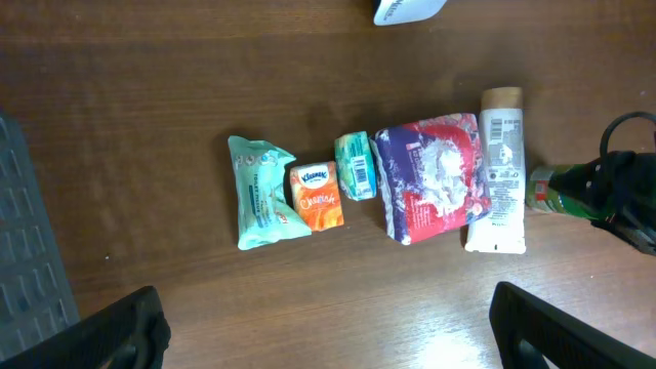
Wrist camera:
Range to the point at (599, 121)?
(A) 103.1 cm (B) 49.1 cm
(B) 49.1 cm
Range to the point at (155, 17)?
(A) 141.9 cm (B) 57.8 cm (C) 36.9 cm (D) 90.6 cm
(C) 36.9 cm
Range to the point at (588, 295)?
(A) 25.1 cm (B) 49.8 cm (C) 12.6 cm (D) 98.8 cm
(B) 49.8 cm
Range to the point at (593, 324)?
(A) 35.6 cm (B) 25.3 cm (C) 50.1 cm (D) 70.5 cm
(C) 50.1 cm
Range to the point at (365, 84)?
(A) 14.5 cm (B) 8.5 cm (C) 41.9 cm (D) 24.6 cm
(C) 41.9 cm
